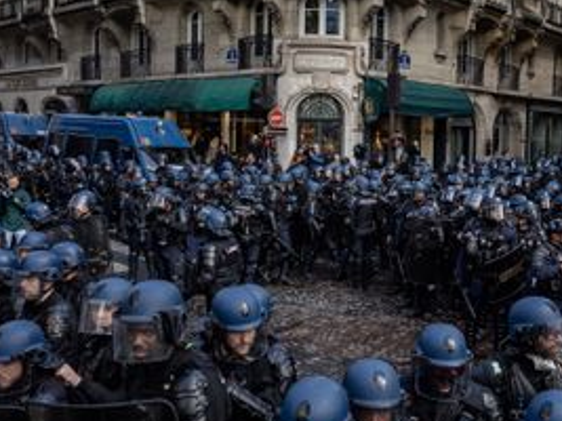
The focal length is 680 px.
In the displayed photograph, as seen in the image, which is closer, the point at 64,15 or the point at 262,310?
the point at 262,310

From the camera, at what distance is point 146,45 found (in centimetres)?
2408

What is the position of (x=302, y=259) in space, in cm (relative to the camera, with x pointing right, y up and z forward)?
(39, -85, 1164)

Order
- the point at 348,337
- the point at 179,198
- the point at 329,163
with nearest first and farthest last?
the point at 348,337 < the point at 179,198 < the point at 329,163

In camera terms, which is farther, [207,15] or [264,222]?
[207,15]

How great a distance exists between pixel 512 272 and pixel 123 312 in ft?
16.2

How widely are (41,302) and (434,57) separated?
18.2m

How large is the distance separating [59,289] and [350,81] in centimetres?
1443

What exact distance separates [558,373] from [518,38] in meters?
23.6

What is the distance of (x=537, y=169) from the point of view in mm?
15372

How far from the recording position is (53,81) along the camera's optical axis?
2865cm

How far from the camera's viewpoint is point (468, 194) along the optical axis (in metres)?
9.07

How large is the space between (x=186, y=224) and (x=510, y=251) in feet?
13.3

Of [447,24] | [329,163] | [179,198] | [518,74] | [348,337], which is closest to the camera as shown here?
[348,337]

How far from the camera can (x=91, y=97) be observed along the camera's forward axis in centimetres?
2605

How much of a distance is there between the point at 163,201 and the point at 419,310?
11.9ft

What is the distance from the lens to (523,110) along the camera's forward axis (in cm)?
2527

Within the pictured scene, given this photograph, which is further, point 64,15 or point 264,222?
point 64,15

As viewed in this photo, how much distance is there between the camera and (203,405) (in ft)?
9.54

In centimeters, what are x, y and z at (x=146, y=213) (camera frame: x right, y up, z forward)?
(-189, -4, 1007)

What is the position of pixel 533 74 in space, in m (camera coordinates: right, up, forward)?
(10.12, 5.44, 25.92)

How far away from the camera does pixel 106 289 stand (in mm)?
3975

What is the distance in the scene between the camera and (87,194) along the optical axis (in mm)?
8966
